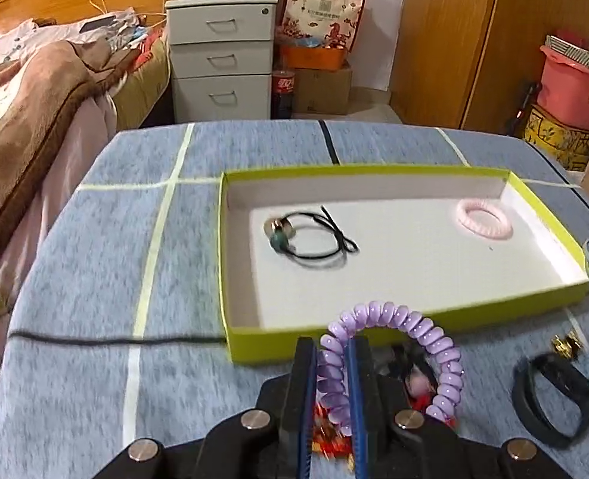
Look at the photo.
Relative to the camera, pixel (510, 247) sits at a depth of 11.0 in.
Relative to the camera, pixel (187, 9) sits at a depth of 41.3 in.
Relative to the camera, pixel (539, 263) sits at a depth of 10.4 in.
Relative to the camera, pixel (308, 392) sits at a depth of 3.5 in.
Relative to the camera, pixel (455, 252) sits at a depth of 10.6 in.
